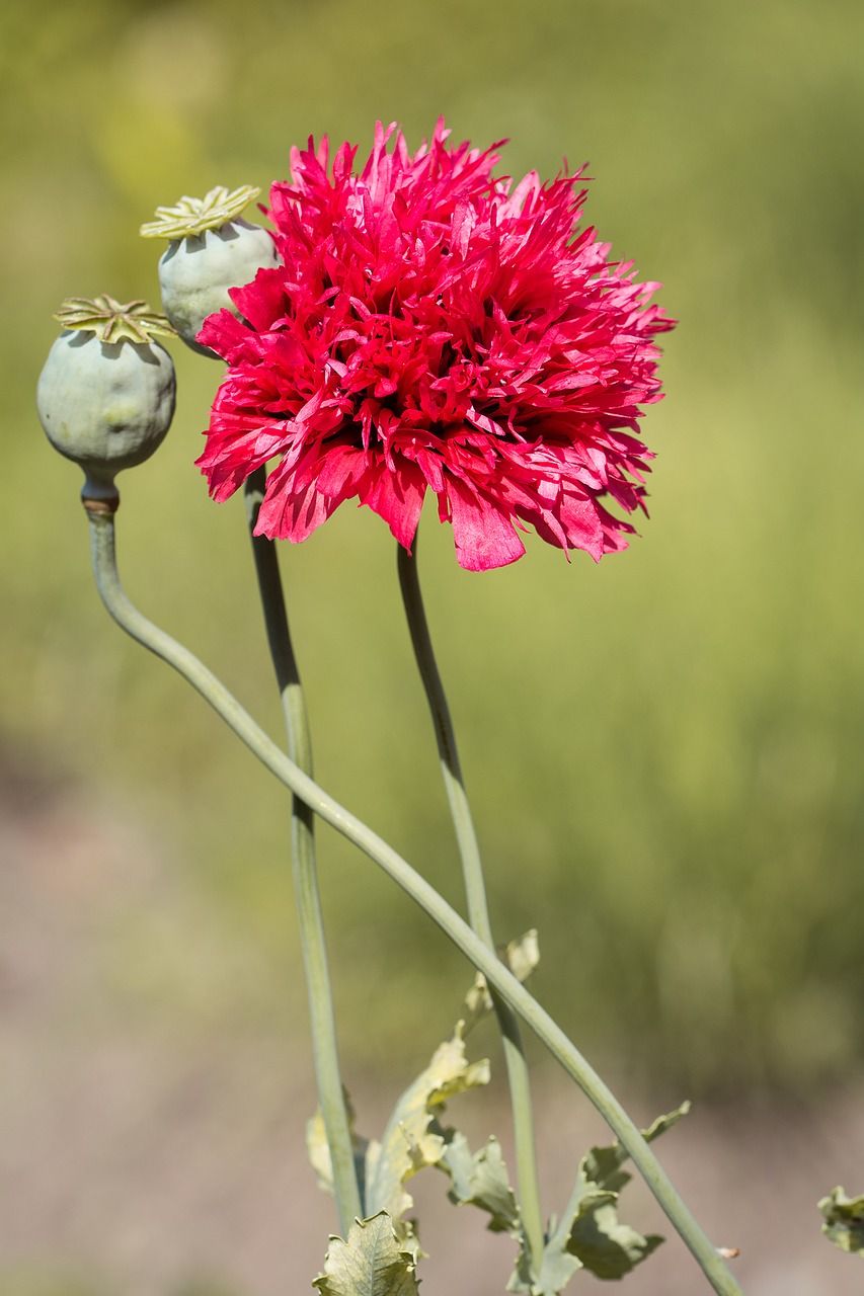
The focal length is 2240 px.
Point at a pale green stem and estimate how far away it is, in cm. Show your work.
Pixel: (308, 873)
Edge pixels: (255, 473), (344, 1235)
Size in the image = √((344 − 255)² + (1235 − 473)²) = 767 px
Physical size ≈ 16.8 cm
Distance = focal length × physical size / size in the image = 2240 × 16.8 / 767 = 49.1 cm
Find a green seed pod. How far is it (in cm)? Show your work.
Pixel: (106, 388)
Edge pixels: (98, 496), (111, 300)
Size in the image = √((111 − 98)² + (496 − 300)²) = 196 px
Physical size ≈ 4.1 cm
Distance = focal length × physical size / size in the image = 2240 × 4.1 / 196 = 46.9 cm
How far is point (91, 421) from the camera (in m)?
0.457
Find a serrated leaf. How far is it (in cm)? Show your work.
Pixel: (418, 1128)
Edge pixels: (371, 1211), (460, 1024)
Size in the image = √((460 − 371)² + (1211 − 1024)²) = 207 px
Physical size ≈ 5.0 cm
Distance = focal length × physical size / size in the image = 2240 × 5.0 / 207 = 54.1 cm
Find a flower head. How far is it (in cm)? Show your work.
Pixel: (436, 355)
Edge pixels: (238, 290), (650, 457)
Size in the image = √((650 − 238)² + (457 − 290)²) = 445 px
Physical size ≈ 9.1 cm
Distance = focal length × physical size / size in the image = 2240 × 9.1 / 445 = 45.8 cm
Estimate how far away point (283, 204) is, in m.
0.465
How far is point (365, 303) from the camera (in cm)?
45.3
